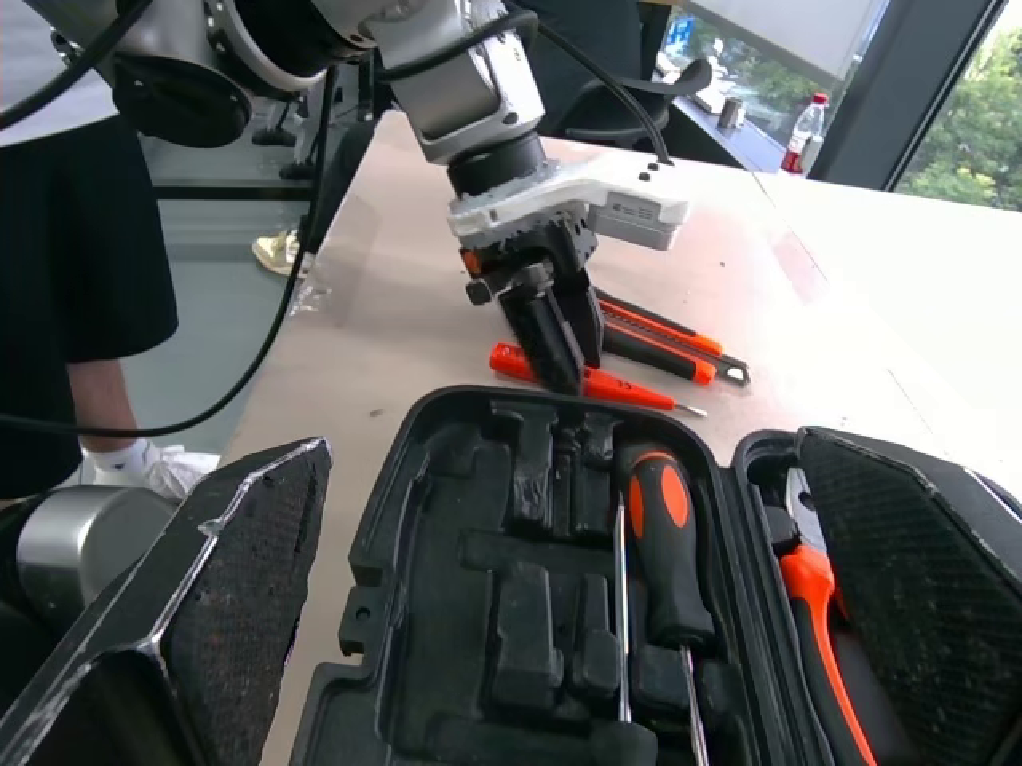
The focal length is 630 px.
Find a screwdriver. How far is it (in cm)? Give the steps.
Pixel: (658, 501)
Edges: (648, 609), (701, 598)
Size in the image = sqrt((701 - 648)^2 + (609 - 598)^2) = 54 px
True size ≈ 2.0 cm
Depth = focal length * true size / size in the image = 630 * 2.0 / 54 = 23.3 cm
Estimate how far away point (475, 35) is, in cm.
25.8
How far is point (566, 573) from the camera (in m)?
0.24
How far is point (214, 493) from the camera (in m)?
0.07
